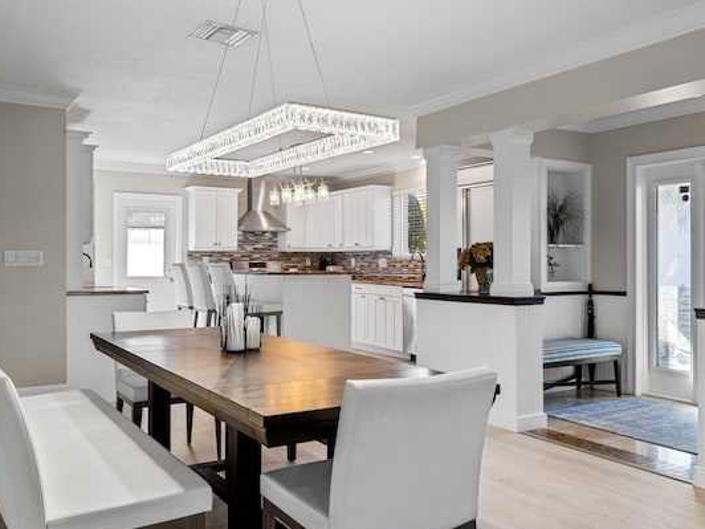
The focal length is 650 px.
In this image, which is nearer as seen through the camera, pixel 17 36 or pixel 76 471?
pixel 76 471

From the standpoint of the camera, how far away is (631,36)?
3560 mm

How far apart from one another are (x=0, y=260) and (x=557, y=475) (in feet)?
13.9

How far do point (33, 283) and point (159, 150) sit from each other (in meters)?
2.86

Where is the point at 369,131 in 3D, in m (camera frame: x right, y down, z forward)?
(0.08, -0.67, 3.27)

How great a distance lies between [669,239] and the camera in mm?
5417

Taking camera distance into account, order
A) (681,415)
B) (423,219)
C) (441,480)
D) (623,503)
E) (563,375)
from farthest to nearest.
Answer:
(423,219) → (563,375) → (681,415) → (623,503) → (441,480)

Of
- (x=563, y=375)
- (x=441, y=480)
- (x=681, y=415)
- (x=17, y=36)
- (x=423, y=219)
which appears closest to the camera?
(x=441, y=480)

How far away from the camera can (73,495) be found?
1.91 metres

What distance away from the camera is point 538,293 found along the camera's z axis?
563 centimetres

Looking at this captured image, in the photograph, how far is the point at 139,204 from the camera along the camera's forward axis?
8.77 meters

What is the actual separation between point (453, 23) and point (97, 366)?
3.92 metres

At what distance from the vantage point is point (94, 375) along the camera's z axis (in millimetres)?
5408

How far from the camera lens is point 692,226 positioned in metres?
5.23

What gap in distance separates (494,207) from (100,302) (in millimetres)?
3289

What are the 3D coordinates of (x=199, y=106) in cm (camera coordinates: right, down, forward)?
(-128, -132, 545)

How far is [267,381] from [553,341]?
3.91m

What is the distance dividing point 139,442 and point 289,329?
4.07m

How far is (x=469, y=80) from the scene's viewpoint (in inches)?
179

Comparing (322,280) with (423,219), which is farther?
(423,219)

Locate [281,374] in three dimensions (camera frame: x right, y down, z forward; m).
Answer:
(-0.26, 0.41, 2.44)

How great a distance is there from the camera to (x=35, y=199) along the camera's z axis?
202 inches

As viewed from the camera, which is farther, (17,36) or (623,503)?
(17,36)
